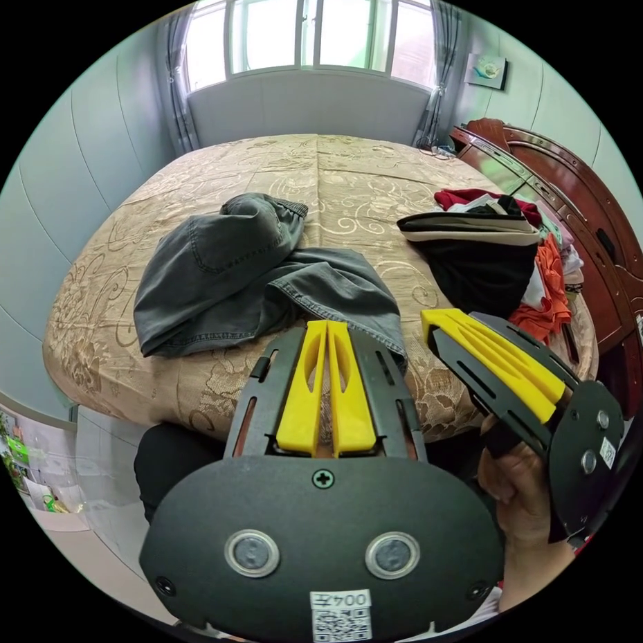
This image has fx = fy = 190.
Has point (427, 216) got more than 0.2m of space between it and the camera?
yes
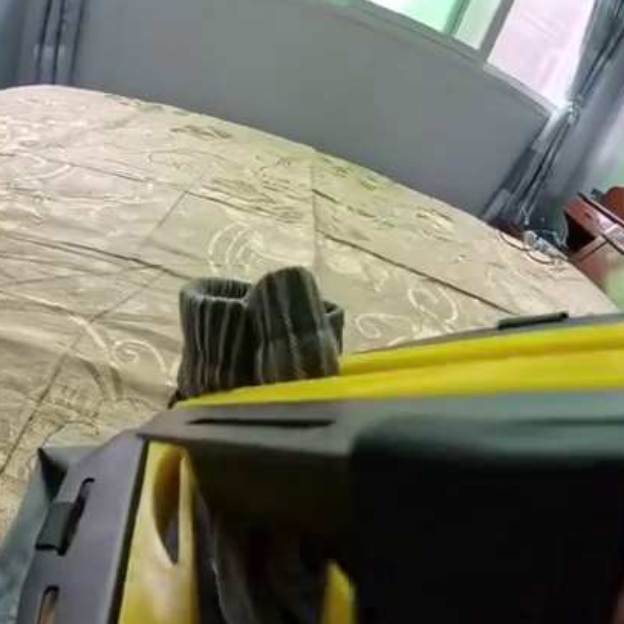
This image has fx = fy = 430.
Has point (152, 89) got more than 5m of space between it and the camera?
no
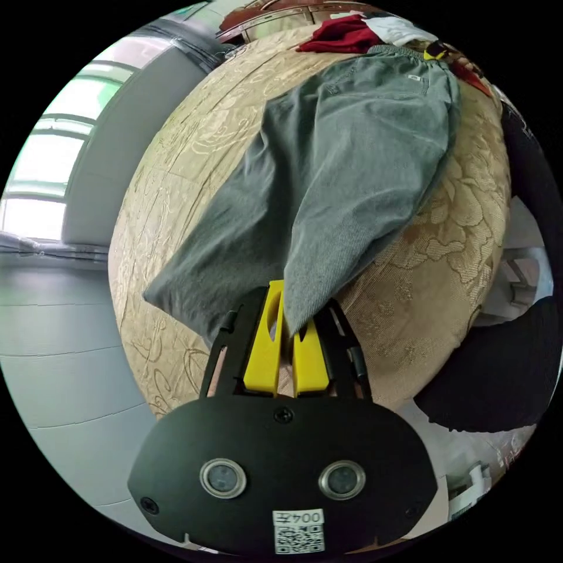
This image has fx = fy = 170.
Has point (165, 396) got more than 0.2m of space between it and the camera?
yes
